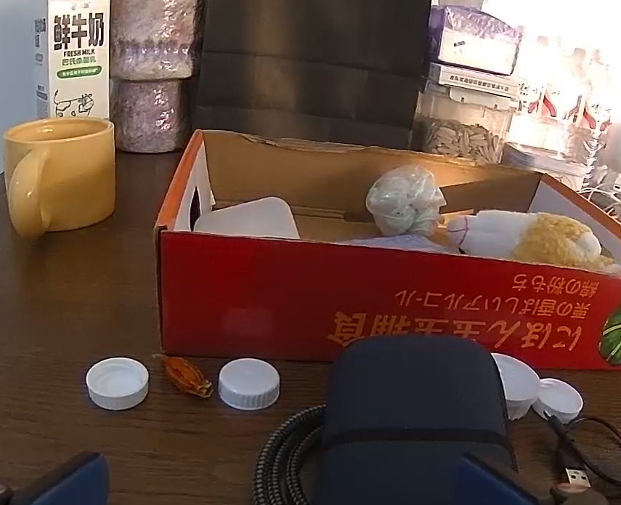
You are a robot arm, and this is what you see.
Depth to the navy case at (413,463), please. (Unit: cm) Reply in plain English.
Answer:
In camera coordinates, the navy case at (413,463) has a depth of 16.8 cm.
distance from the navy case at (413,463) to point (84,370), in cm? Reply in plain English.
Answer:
The direct distance between the navy case at (413,463) and point (84,370) works out to 17.4 cm.
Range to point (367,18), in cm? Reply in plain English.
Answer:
Relative to the camera, point (367,18) sits at a depth of 58.6 cm.
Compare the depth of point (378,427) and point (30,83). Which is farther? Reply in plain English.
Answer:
Of point (378,427) and point (30,83), the one with the larger depth is point (30,83).
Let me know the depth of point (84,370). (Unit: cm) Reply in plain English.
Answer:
In camera coordinates, point (84,370) has a depth of 25.5 cm.
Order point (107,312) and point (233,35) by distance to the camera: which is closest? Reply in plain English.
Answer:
For point (107,312) versus point (233,35), closer to the camera is point (107,312).
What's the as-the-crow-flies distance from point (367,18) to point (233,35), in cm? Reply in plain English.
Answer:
The distance separating point (367,18) and point (233,35) is roughly 15.3 cm.
